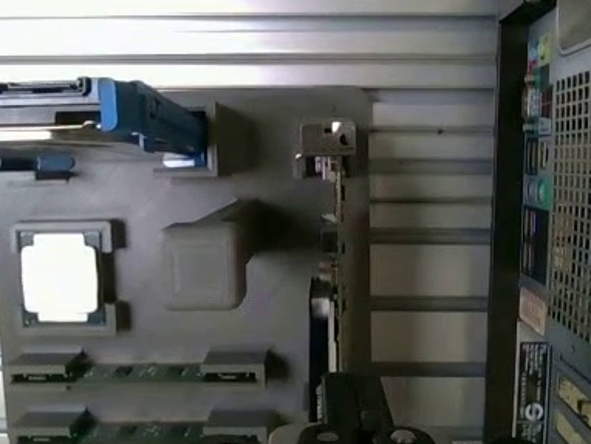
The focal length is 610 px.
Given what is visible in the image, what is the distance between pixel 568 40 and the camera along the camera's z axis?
0.894 ft

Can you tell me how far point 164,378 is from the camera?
337 mm

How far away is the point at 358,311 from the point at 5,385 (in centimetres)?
20.1

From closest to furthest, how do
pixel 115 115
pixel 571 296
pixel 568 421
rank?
1. pixel 115 115
2. pixel 571 296
3. pixel 568 421

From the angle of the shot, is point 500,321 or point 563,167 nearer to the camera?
point 563,167

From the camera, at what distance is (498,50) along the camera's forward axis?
1.052ft

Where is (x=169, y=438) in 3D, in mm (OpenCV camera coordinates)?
(-71, 123, 345)

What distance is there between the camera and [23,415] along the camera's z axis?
0.362 m

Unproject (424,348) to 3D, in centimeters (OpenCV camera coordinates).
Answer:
(7.6, 7.4, 35.5)

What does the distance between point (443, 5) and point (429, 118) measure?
0.205 ft

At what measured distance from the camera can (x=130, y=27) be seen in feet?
1.139

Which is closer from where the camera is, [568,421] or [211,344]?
[568,421]

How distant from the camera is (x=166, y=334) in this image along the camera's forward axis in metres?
0.355

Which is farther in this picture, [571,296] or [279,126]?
[279,126]

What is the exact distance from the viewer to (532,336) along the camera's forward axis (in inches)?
13.12

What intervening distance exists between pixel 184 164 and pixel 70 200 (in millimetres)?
78

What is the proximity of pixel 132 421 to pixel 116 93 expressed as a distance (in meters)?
0.240

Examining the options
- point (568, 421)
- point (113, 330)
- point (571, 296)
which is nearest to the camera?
point (571, 296)

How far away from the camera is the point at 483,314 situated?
35.1cm

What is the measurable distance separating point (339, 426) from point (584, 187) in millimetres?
188

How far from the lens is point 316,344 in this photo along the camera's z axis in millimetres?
276

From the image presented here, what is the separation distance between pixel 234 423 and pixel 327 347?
10.1cm

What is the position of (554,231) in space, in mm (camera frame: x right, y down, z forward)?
(122, 4, 283)
